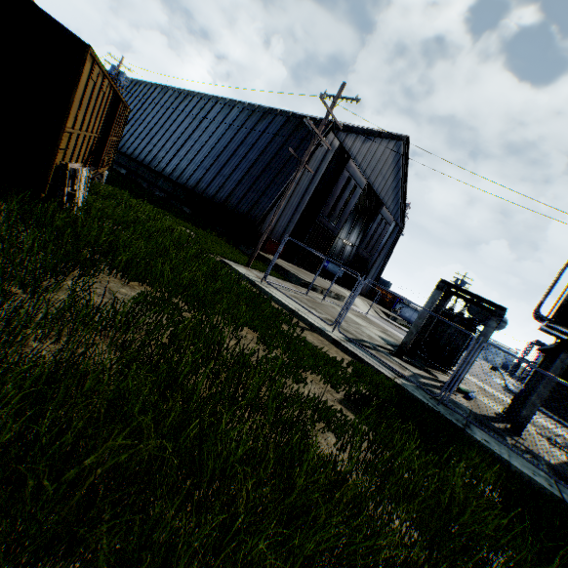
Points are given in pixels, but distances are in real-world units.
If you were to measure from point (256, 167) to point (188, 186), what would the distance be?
686cm

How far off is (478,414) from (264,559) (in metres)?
11.2

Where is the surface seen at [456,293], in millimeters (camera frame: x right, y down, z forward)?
(7815, 426, 14103)

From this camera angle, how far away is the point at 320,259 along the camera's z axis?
102 feet

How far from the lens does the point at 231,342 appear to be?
5772mm

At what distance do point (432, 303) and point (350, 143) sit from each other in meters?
18.6

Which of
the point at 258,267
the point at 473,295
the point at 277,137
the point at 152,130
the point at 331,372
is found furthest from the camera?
the point at 152,130

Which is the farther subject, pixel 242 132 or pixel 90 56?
pixel 242 132

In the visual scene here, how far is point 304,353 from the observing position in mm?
6840

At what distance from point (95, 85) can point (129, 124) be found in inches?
1426

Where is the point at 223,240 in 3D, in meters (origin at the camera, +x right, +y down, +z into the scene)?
(-3.99, -2.89, 20.87)

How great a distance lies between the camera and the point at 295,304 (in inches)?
472

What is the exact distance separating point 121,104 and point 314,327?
12465mm

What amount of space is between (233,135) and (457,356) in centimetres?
2444

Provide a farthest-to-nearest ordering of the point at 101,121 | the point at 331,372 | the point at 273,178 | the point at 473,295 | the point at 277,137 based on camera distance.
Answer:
the point at 277,137, the point at 273,178, the point at 473,295, the point at 101,121, the point at 331,372

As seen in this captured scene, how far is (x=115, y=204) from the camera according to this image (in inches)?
437

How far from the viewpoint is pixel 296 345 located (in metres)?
6.93

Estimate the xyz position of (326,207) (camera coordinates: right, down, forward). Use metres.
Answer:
(3.78, -6.79, 27.70)

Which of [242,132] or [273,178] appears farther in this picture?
[242,132]

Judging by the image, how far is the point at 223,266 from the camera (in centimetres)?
1062

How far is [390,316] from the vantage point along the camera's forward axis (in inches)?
1404

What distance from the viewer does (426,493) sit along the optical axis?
360 centimetres
